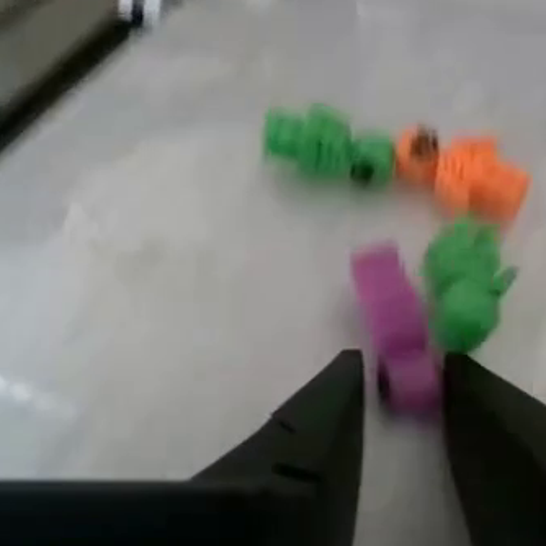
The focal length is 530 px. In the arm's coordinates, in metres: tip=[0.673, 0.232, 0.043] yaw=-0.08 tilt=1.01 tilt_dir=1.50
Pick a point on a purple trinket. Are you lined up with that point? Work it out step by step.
Purple trinket: at (389, 316)
Going straight down, the gripper lands at: (402, 375)
Offset right in the image ≈ -0.002 m
Offset up in the image ≈ 0.011 m
Image right, in the arm's axes = (cos(yaw), sin(yaw)) = (cos(-0.08), sin(-0.08)) = (0.997, -0.080)
Image up, in the arm's axes = (-sin(yaw), cos(yaw)) = (0.080, 0.997)
Move = offset right × image right + offset up × image up = -0.002 × (0.997, -0.080) + 0.011 × (0.080, 0.997) = (-0.001, 0.011) m
Goal = tip + move = (0.673, 0.232) + (-0.001, 0.011) = (0.672, 0.243) m
Distance to move = √((-0.001)² + 0.011²) = 0.011 m
Lined up (within 0.02 m)? 0.011 < 0.02, so yes
